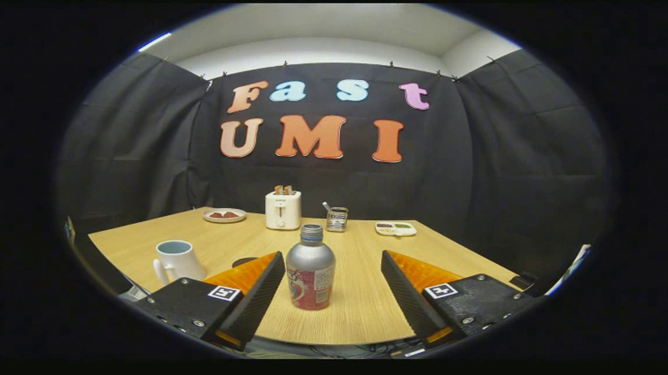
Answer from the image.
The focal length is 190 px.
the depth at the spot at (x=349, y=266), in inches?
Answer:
It's about 17.8 inches away.
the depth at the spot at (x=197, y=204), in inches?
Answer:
It's about 40.3 inches away.
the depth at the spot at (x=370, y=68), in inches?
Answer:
It's about 37.1 inches away.
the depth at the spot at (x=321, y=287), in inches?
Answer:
It's about 9.8 inches away.
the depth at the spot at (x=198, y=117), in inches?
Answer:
It's about 39.0 inches away.
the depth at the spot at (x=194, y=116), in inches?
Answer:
It's about 39.1 inches away.
